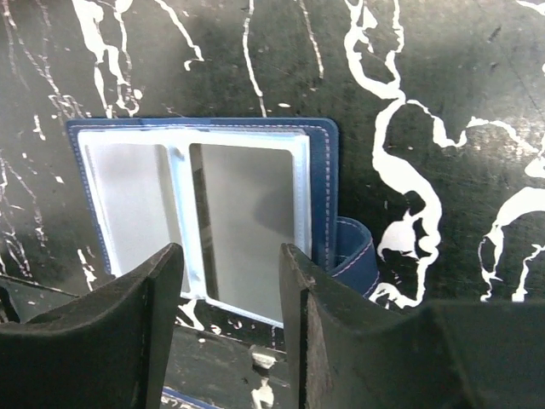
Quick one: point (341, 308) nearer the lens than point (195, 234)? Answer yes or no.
yes
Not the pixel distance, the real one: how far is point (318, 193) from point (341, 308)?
approx 8.3 cm
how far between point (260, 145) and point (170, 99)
Around 5.2 cm, point to point.
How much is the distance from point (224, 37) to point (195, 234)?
Looks like 9.9 cm.
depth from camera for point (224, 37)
It's about 15.3 cm away.
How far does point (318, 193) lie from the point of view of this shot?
It's about 15.9 cm away.
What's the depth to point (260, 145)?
Roughly 16.2 cm from the viewpoint.
